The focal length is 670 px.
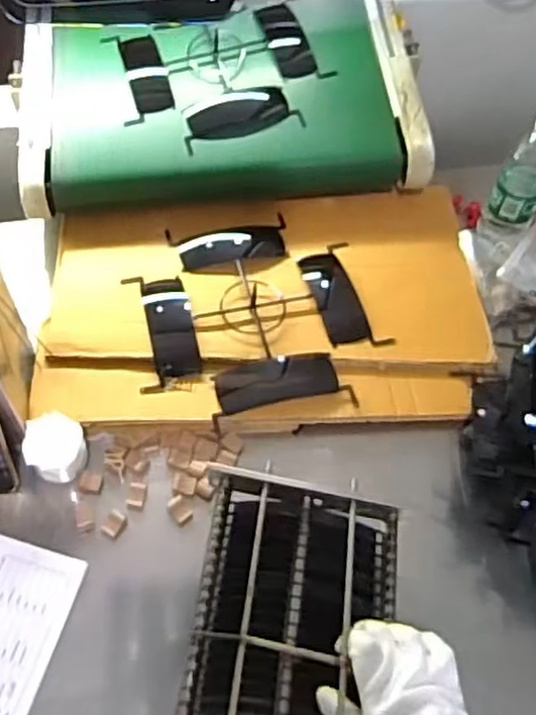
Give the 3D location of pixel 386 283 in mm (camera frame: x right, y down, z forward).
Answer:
(159, -107, 953)

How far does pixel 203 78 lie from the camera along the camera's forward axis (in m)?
0.983

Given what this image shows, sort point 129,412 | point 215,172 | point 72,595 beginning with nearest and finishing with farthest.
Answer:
point 72,595 < point 129,412 < point 215,172

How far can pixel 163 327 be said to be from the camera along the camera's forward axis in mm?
999

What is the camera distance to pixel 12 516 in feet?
3.333

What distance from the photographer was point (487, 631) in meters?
0.873

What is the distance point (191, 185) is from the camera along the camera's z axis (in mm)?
943

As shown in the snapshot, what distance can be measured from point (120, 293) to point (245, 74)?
15.50 inches

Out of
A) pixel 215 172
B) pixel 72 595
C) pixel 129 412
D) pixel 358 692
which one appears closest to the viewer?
pixel 358 692

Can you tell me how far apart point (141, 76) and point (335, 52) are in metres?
0.301

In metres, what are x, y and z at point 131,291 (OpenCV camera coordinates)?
(-0.189, -0.093, 0.903)

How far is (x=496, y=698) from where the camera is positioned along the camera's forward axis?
2.821 feet

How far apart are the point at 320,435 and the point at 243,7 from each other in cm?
67.7

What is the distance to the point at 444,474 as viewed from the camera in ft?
2.972

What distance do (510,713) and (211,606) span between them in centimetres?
39.7

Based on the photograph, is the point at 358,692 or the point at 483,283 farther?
the point at 483,283

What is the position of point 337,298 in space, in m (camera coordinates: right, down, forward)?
(0.102, -0.094, 1.038)

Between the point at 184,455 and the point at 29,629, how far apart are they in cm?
24.5

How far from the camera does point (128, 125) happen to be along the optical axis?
0.944m

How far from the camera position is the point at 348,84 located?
3.253 feet

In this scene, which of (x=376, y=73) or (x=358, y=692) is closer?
(x=358, y=692)

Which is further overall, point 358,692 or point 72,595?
point 72,595

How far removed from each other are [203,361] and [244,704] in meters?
0.374
